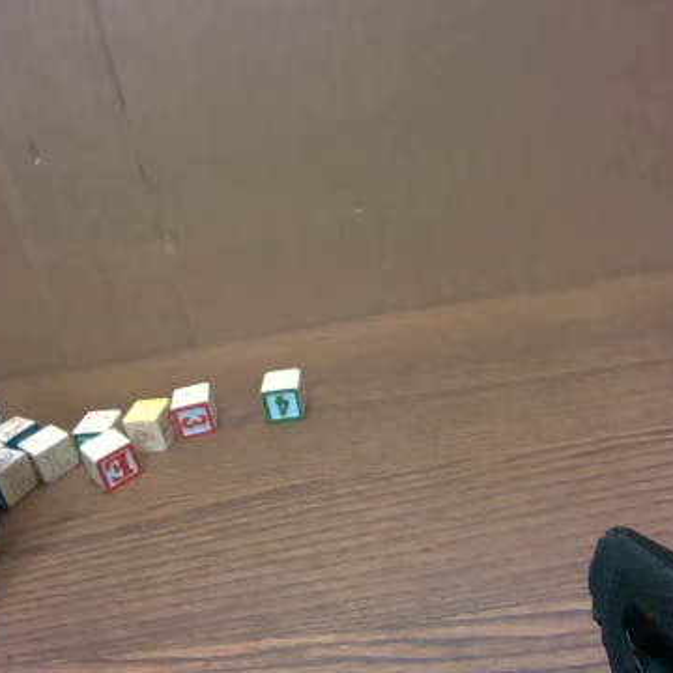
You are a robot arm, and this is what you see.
Once the picture is given a quarter turn to the left, is the red-lettered cube located at (109, 451) positioned lower or higher than the green-faced cube located at (283, 402)? lower
Were this image turned on its side counterclockwise, would the red-lettered cube located at (109, 451) be shown below or above the green-faced cube located at (283, 402)? below
